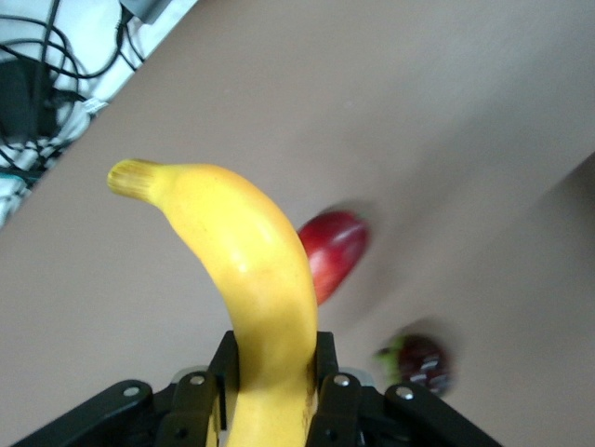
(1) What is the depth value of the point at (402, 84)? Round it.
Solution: Roughly 35 cm.
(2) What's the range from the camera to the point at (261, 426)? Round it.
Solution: That's 15 cm.
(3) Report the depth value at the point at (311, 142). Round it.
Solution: Around 37 cm.
